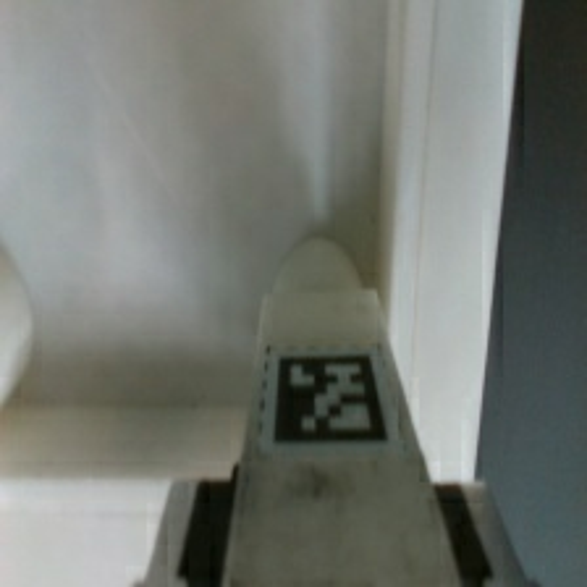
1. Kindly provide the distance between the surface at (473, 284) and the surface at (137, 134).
It's about 0.104 metres.
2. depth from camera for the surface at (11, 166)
Maybe 0.134 metres.
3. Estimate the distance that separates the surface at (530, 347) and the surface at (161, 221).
About 0.131 metres.
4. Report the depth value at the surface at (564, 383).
0.150 metres, roughly.
